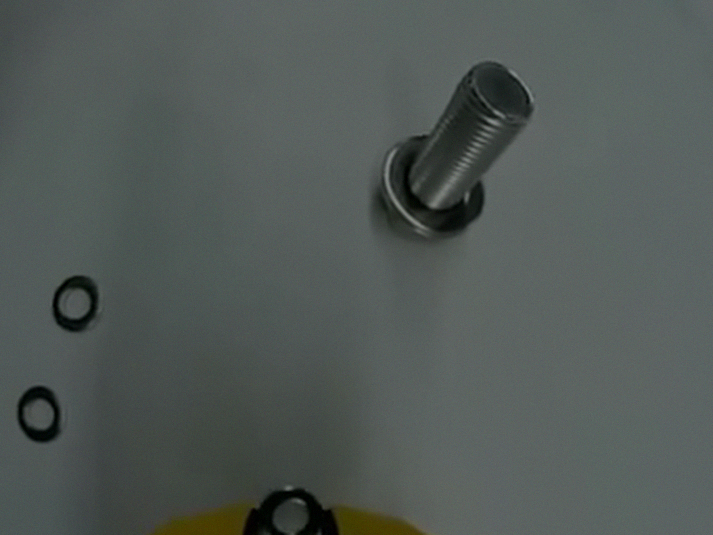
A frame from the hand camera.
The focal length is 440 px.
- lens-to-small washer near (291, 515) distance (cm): 11.9
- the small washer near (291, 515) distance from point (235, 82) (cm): 15.6
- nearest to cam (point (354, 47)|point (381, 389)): point (381, 389)
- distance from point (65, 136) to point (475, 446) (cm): 18.8
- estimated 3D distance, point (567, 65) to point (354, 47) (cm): 11.8
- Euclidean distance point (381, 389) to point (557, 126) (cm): 14.3
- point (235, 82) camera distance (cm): 15.9
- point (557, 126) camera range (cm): 18.4
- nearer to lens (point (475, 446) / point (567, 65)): point (475, 446)
